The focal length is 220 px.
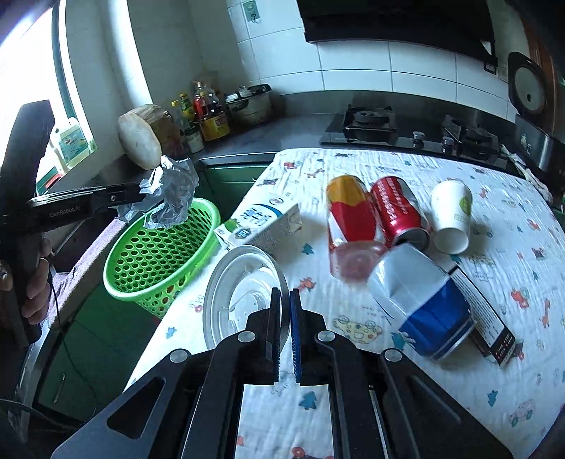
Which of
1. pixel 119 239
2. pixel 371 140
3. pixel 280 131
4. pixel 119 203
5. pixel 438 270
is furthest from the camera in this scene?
pixel 280 131

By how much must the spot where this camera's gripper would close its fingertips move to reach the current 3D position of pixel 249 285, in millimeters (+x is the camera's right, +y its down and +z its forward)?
(-24, -4, 22)

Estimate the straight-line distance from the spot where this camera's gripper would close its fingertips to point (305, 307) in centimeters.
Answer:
10.8

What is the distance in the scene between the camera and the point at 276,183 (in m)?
0.436

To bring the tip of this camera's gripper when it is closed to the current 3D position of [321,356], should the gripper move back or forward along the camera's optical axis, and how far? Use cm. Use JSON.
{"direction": "back", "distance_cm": 5.6}

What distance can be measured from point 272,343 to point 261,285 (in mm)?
66

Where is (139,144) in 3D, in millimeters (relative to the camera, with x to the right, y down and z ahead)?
(-606, -407, 712)

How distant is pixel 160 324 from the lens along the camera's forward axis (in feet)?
0.790

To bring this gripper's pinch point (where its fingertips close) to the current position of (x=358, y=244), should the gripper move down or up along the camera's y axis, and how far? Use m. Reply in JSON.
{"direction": "up", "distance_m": 0.033}

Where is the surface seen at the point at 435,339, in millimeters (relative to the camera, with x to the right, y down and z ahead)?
(121, 78, 126)

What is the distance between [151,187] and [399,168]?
454 mm

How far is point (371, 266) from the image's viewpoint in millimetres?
205

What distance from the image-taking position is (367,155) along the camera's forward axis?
0.468 metres

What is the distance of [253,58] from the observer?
2.634ft

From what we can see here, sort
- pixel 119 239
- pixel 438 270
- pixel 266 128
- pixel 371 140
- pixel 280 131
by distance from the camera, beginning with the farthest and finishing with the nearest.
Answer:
pixel 266 128
pixel 280 131
pixel 371 140
pixel 119 239
pixel 438 270

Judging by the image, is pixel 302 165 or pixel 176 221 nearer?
pixel 176 221

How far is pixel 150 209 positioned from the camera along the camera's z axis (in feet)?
0.557

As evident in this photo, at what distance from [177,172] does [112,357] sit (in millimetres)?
647

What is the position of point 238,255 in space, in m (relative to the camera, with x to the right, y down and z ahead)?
(-0.031, 0.011, 0.156)

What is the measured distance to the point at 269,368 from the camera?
6.8 cm

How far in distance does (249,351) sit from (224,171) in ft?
2.446

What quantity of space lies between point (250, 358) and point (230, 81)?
4.197 feet

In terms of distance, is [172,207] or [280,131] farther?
[280,131]

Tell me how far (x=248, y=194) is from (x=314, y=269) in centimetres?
23.5

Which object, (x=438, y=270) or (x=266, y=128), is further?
(x=266, y=128)

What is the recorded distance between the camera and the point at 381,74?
0.680m

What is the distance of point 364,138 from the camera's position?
0.579 meters
